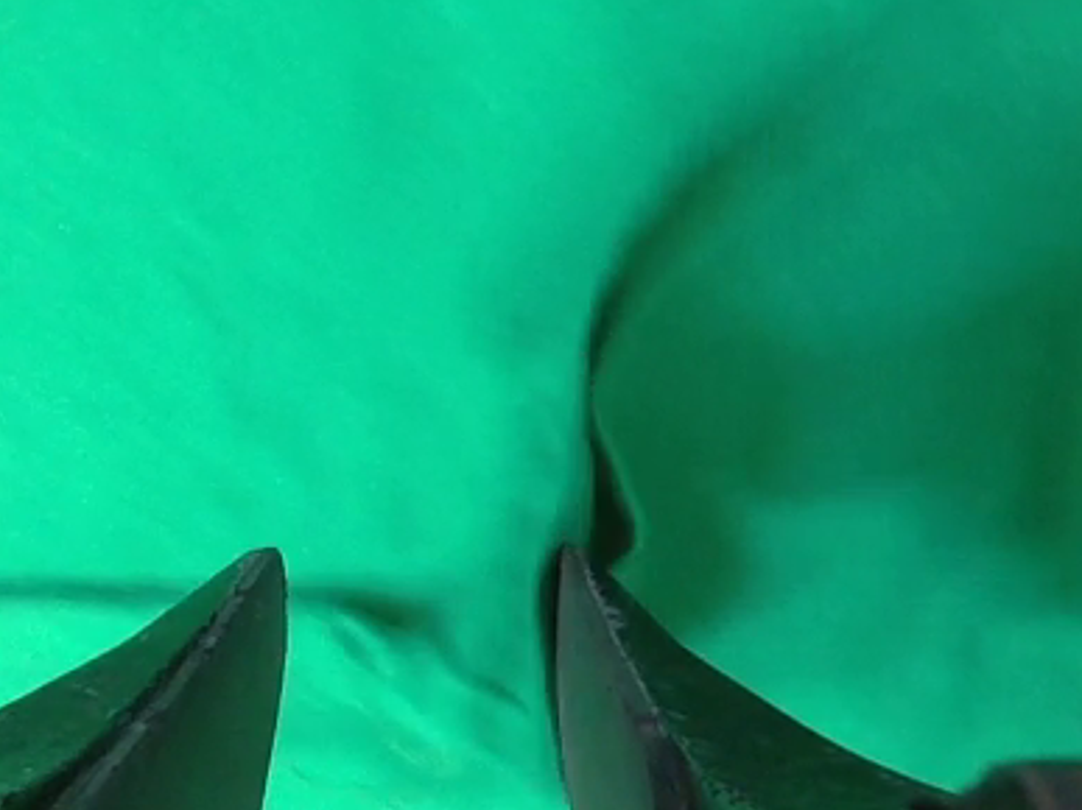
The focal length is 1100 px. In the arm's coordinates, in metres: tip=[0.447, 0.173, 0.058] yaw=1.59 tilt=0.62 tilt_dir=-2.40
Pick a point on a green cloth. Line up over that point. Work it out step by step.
Green cloth: pixel (93, 180)
Spot straight below the gripper: (534, 460)
Error right in the picture ≈ -0.086 m
Error up in the picture ≈ 0.041 m
Picture right, in the arm's axes = (cos(yaw), sin(yaw)) = (cos(1.59), sin(1.59)) = (-0.019, 1.000)
Picture up, in the arm's axes = (-sin(yaw), cos(yaw)) = (-1.000, -0.019)
Move = error right × picture right + error up × picture up = -0.086 × (-0.019, 1.000) + 0.041 × (-1.000, -0.019) = (-0.039, -0.087) m
Goal = tip + move = (0.447, 0.173) + (-0.039, -0.087) = (0.408, 0.086) m
Length of the move = √((-0.039)² + (-0.087)²) = 0.095 m
Lined up before moving (within 0.02 m)? 0.095 ≥ 0.02, so no
